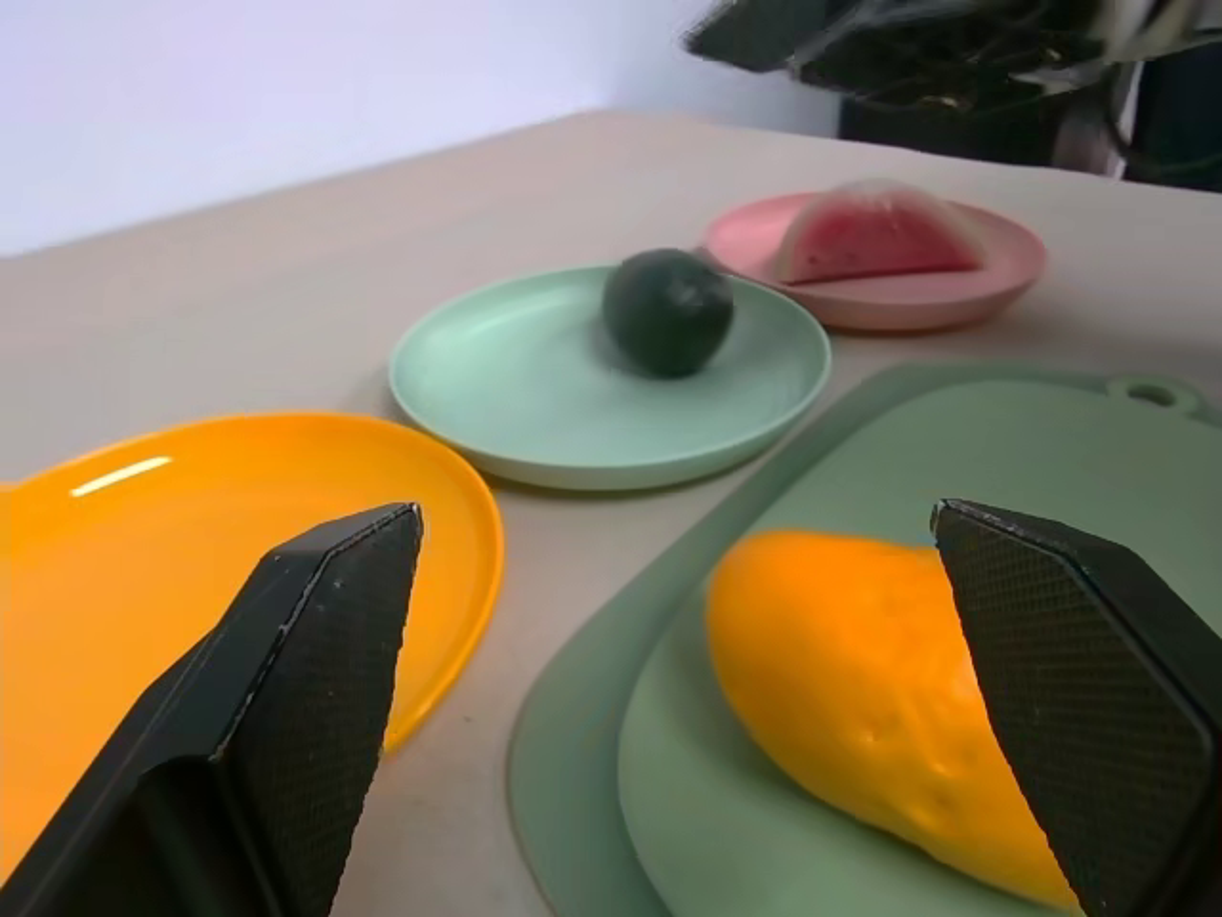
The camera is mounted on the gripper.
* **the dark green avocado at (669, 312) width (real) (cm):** 6
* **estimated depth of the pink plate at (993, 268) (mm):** 402
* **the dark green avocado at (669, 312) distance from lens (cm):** 32
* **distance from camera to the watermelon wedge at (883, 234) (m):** 0.38
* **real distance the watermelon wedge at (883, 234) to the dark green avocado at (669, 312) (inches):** 6
